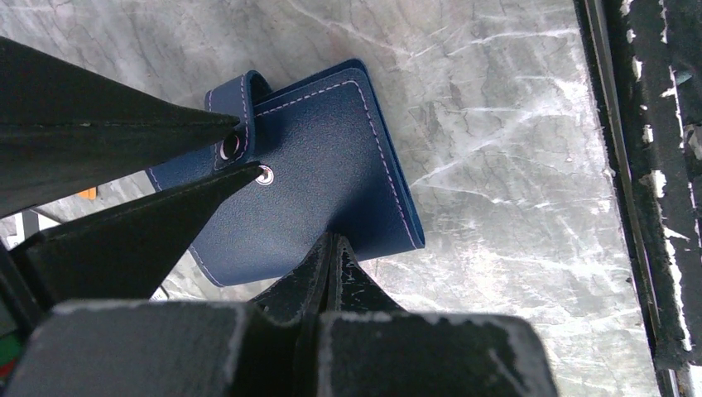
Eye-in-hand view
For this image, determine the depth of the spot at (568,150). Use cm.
Estimated at 12.8 centimetres.
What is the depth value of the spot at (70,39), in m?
Close to 0.168 metres.
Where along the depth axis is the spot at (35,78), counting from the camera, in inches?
2.9 inches.
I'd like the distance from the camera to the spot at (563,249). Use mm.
I'd say 140 millimetres.
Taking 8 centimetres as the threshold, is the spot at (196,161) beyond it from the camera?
Yes
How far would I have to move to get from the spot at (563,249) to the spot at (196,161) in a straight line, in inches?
I get 6.0 inches.
